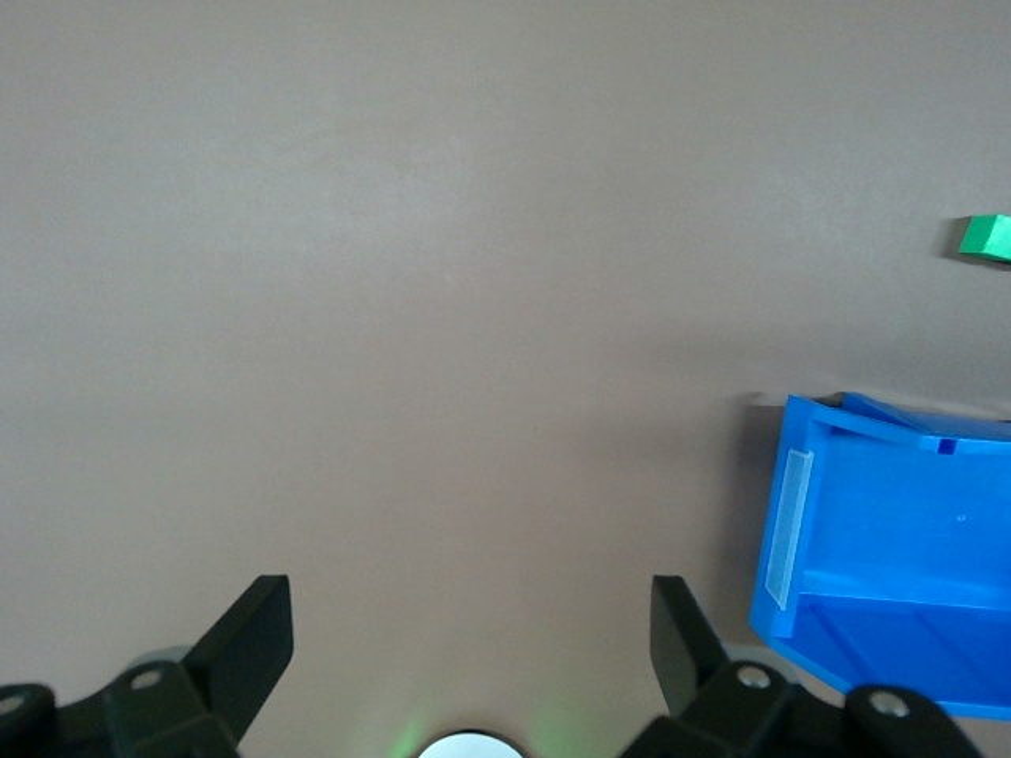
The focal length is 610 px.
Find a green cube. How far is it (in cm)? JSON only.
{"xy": [984, 239], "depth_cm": 55.2}
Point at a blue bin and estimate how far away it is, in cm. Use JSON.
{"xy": [790, 521], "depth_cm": 57.6}
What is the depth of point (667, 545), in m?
0.651
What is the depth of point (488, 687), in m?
0.696
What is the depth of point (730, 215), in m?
0.581
